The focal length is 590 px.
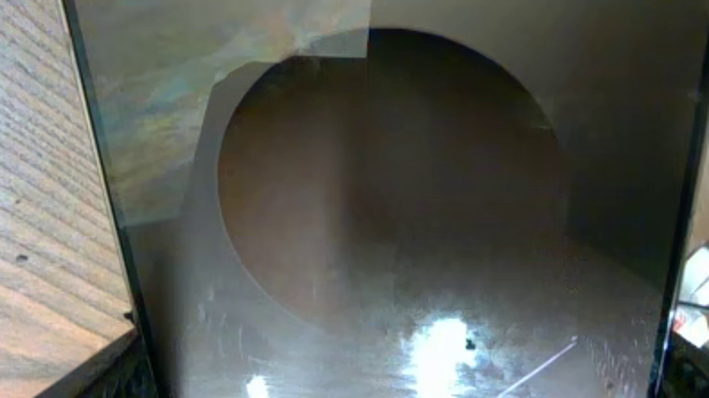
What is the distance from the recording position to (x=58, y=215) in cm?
22.2

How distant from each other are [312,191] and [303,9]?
24 millimetres

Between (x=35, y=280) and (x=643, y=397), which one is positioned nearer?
(x=643, y=397)

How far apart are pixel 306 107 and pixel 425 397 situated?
4.8cm

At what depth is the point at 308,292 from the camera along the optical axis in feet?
0.282

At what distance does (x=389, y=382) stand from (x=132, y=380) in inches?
1.54

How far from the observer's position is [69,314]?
25.2cm

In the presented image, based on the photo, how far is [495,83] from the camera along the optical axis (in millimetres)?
69

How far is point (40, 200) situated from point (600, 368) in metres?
0.196

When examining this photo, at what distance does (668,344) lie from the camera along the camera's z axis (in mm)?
85

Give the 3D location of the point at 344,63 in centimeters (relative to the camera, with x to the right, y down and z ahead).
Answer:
(-0.1, -1.7, 7.1)

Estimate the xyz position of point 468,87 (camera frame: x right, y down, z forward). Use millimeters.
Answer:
(14, -14, 70)

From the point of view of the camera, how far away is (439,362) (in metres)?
0.088

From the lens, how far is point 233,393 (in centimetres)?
9.5

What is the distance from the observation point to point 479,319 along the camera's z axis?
0.084 m

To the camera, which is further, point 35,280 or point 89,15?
point 35,280

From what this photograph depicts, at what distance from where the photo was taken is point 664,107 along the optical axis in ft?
0.219

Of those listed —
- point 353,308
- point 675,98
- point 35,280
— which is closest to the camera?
point 675,98

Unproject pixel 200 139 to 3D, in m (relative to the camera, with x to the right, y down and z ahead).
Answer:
(-0.020, -0.008, 0.078)

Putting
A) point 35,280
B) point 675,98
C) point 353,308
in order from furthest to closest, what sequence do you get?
point 35,280, point 353,308, point 675,98

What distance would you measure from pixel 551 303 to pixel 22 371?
0.248 meters

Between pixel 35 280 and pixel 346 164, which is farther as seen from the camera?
pixel 35 280
